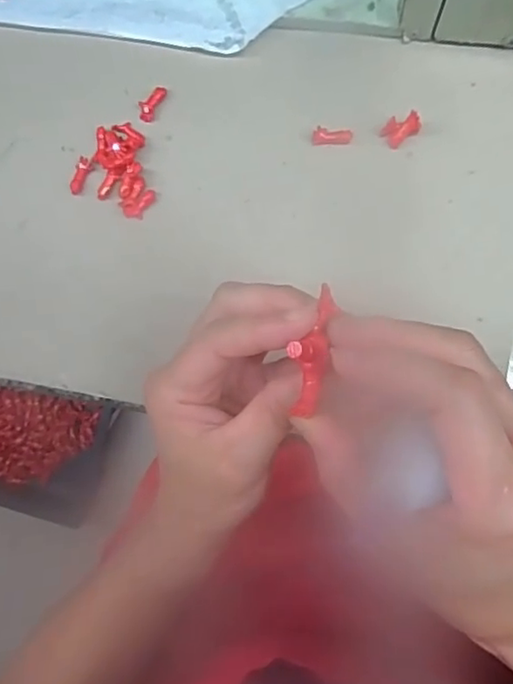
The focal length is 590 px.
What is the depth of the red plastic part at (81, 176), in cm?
36.8
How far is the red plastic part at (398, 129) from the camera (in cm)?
34.4
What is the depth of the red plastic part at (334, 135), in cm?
35.2
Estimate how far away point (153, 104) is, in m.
0.362
